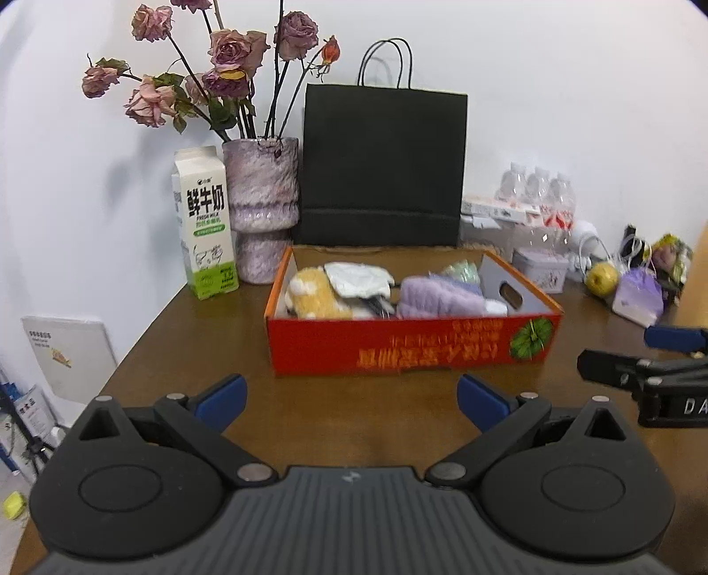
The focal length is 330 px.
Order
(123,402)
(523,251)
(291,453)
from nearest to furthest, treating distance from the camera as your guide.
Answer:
(291,453)
(123,402)
(523,251)

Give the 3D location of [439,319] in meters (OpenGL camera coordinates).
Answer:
(0.084, -0.024, -0.311)

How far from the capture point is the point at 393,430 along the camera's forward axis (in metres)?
0.271

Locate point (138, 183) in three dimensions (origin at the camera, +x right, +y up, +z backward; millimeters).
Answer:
(-449, 234, -559)

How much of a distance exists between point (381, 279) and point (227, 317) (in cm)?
22.7

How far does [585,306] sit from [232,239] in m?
0.628

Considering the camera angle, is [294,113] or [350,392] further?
[294,113]

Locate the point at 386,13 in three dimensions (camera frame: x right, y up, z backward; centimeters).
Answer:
(6.4, 52.6, -44.6)

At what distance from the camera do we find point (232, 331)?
0.411m

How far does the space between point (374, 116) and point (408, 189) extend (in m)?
0.127

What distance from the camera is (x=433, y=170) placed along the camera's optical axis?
47.6 centimetres

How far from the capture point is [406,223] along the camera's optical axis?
51.1 cm

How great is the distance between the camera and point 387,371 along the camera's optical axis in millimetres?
338

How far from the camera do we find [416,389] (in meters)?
0.322

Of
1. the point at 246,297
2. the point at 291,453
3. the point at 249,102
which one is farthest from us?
the point at 246,297

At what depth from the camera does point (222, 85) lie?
336 millimetres

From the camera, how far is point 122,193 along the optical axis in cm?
56.3

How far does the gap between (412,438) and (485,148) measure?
555mm

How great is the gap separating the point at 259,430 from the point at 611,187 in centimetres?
87.9

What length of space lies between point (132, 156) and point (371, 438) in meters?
0.684

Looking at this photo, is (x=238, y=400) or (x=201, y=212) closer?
(x=238, y=400)

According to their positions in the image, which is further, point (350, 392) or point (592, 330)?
point (592, 330)

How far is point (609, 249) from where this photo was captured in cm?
66.3
